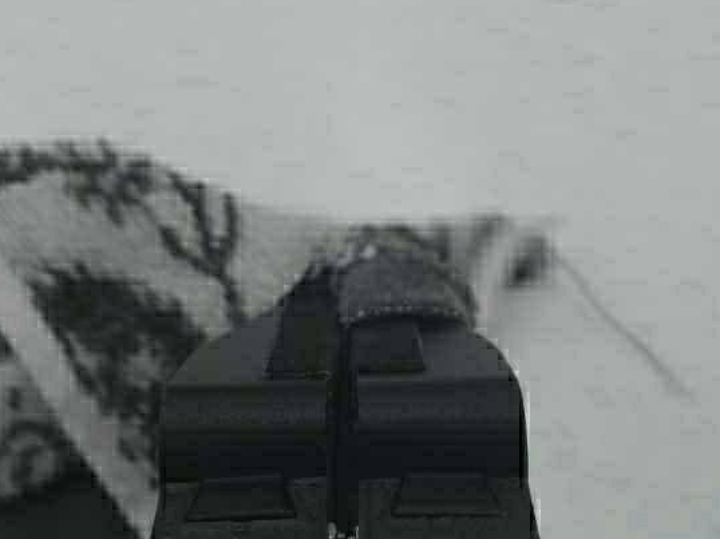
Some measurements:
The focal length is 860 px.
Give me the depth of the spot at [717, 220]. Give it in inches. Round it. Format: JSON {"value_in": 10}
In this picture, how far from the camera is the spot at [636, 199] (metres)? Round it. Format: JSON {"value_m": 0.25}
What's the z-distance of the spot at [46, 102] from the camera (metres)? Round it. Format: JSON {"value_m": 0.31}
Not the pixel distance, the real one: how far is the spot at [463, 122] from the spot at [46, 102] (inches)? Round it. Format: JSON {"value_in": 6}
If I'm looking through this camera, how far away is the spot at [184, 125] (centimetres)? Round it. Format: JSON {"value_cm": 30}
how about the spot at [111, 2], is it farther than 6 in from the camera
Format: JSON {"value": true}
